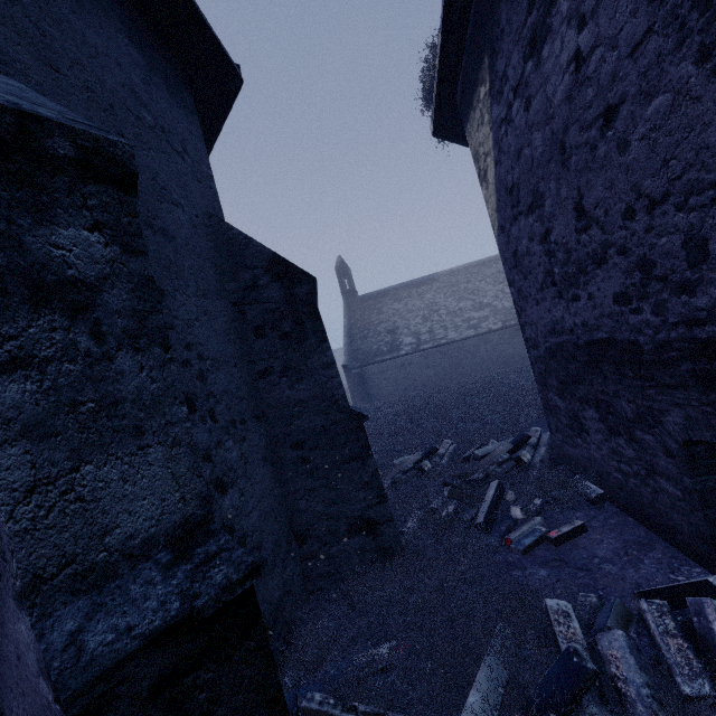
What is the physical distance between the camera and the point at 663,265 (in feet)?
9.62

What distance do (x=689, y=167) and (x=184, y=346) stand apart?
4129 millimetres

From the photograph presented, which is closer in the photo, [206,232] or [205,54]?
[206,232]

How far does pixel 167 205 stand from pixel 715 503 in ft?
19.7

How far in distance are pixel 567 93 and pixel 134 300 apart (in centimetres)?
427

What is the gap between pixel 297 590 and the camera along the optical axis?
161 inches

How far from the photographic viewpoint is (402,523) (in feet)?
18.3

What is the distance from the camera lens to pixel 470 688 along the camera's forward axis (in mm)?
2656

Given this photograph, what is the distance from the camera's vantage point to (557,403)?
6008 mm

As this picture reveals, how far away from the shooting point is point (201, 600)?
48.2 inches

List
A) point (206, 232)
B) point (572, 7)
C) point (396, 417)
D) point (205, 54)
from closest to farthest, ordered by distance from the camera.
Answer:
point (572, 7) → point (206, 232) → point (205, 54) → point (396, 417)

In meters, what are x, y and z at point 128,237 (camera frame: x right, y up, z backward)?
(-1.02, 0.53, -1.59)

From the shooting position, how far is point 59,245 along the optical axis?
1.38m

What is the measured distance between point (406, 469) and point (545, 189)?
543 centimetres

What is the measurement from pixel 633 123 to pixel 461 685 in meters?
4.51

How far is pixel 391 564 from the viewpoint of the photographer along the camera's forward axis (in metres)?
4.52

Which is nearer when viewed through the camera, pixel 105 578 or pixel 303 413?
pixel 105 578

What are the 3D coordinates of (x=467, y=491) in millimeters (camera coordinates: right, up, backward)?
(1758, -2155, -5770)

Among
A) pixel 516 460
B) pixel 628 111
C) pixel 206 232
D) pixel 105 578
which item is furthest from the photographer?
pixel 516 460

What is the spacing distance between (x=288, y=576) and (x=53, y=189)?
4.03 metres

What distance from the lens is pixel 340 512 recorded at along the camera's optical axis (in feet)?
14.7

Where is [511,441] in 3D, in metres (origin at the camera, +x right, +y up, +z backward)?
(3.12, -1.69, -7.25)

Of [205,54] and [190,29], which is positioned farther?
[205,54]
